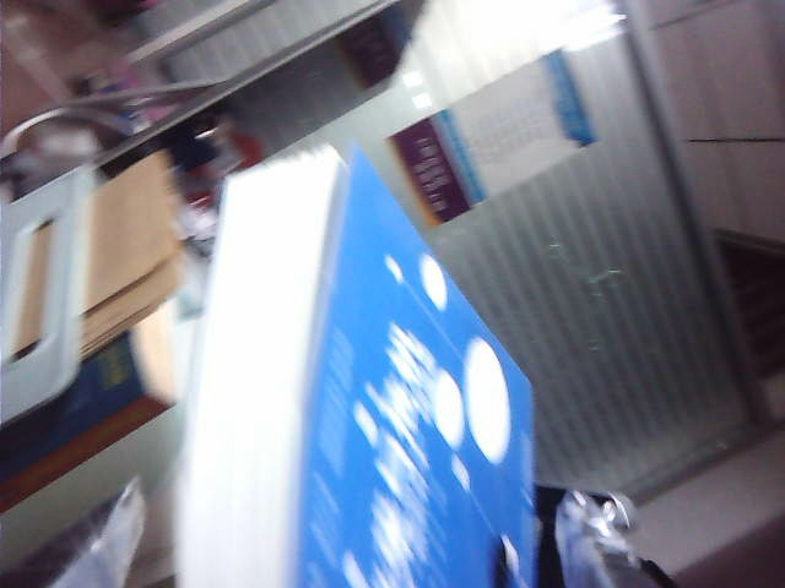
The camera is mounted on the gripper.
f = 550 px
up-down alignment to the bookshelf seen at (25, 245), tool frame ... 3in down
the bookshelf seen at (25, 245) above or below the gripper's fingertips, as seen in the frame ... above
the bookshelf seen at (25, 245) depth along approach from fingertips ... 12in
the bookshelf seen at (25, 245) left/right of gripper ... left
